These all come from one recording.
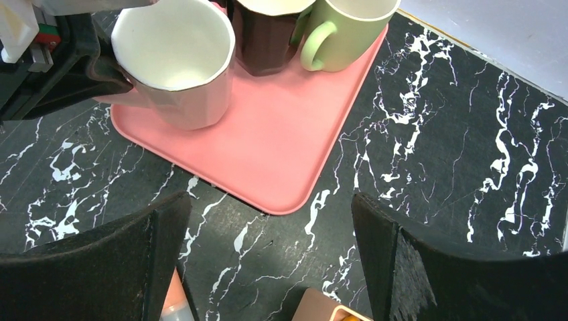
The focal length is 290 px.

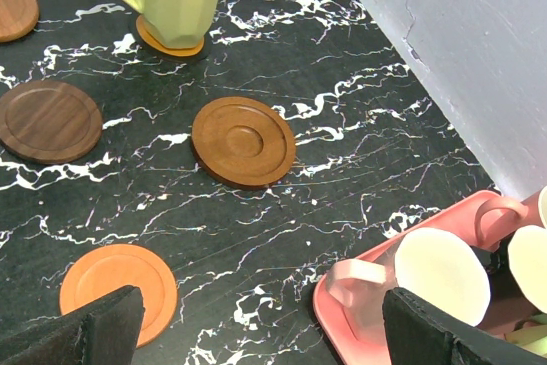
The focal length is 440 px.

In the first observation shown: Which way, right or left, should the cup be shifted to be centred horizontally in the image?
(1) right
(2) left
1
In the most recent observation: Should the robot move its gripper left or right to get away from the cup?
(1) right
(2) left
2
